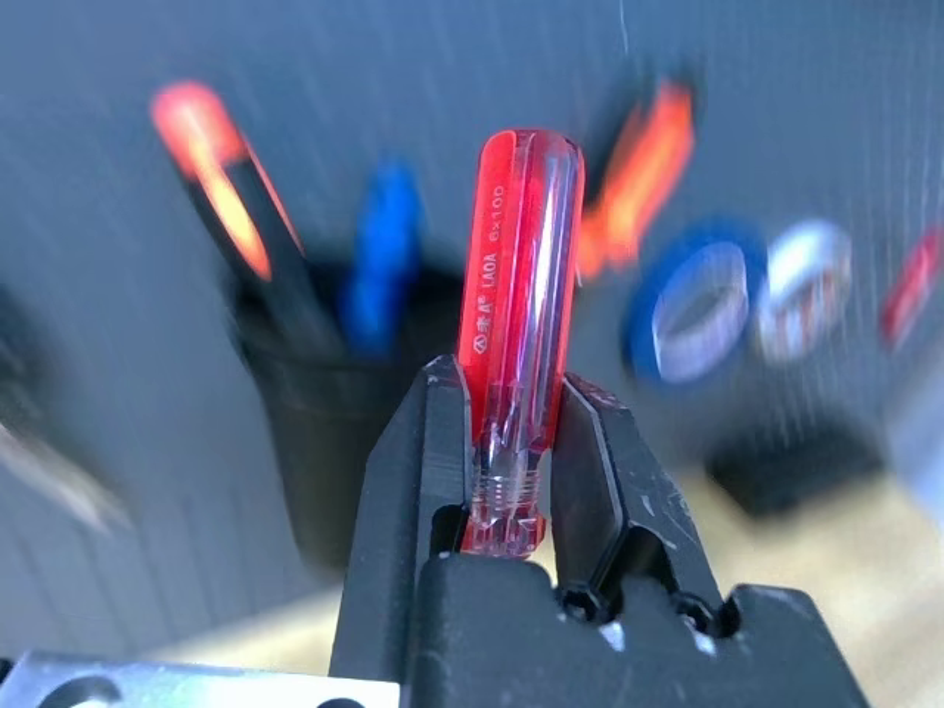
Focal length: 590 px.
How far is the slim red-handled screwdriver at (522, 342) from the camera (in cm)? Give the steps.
Real span ≈ 2.2 cm
Edges: (461, 336), (567, 347)
Apparent span = √((567 - 461)² + (347 - 336)²) = 107 px
Distance = focal length × real span / apparent span = 590 × 2.2 / 107 = 12.1 cm
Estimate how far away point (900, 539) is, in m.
0.550
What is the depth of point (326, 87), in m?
0.217
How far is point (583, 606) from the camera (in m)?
0.066
